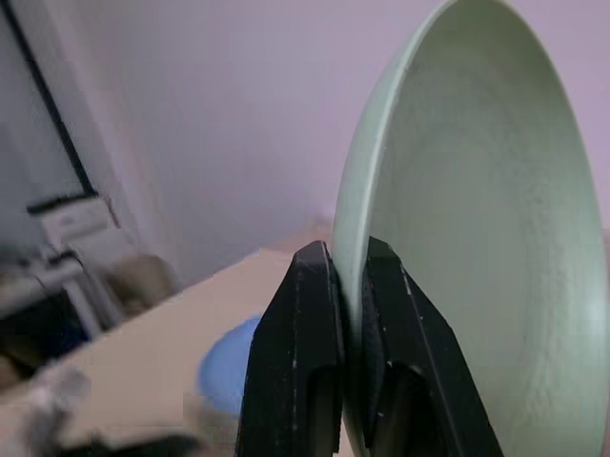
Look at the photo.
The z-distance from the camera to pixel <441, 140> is 13.3 centimeters.
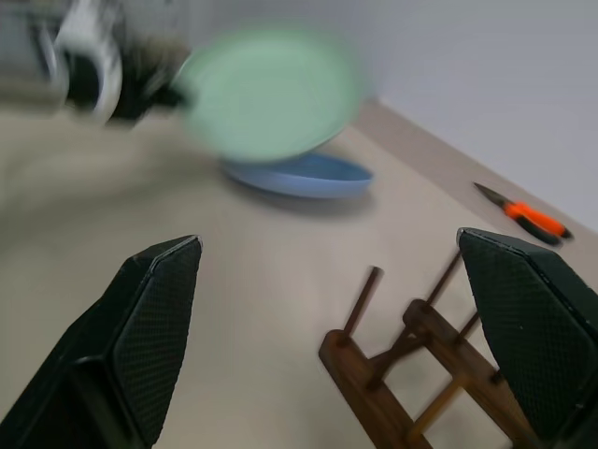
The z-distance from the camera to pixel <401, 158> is 61.8 centimeters.
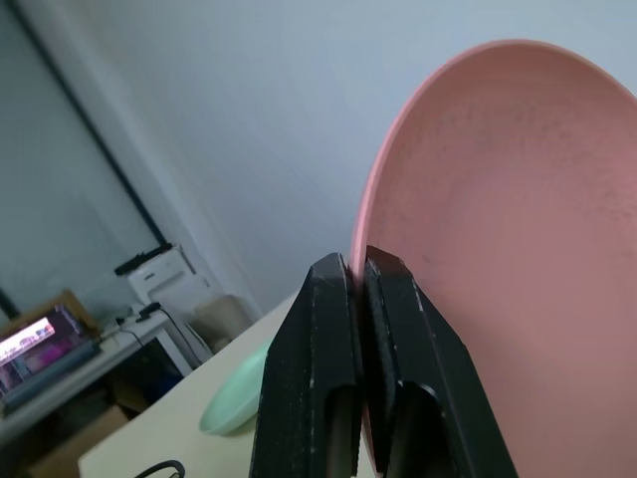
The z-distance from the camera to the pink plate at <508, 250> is 13.9 centimeters.
